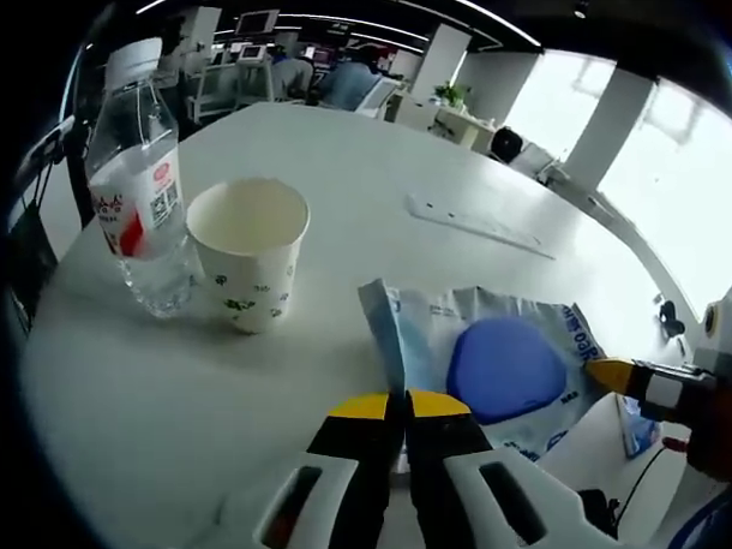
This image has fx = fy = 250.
In terms of distance from the camera, does the paper cup at x=250, y=255 exceed the spot at x=279, y=147? Return a boolean. -> False
In terms of distance from the camera, does the white counter at x=343, y=168 exceed the spot at x=487, y=257? Return a boolean. -> True
In terms of distance from the camera, does the spot at x=528, y=466 exceed the spot at x=222, y=431? Return a boolean. -> False
In terms of distance from the camera, does the spot at x=247, y=135 exceed the spot at x=379, y=329? Return a boolean. -> True
What's the camera's distance to the spot at x=467, y=398? Roughly is fine. Reply in plain English. -> It's about 12 centimetres away.
What is the true 3D distance from the spot at x=379, y=329 to the paper cup at x=250, y=255? Roughly is fine. Reply in plain English. -> Around 7 centimetres, point to point.
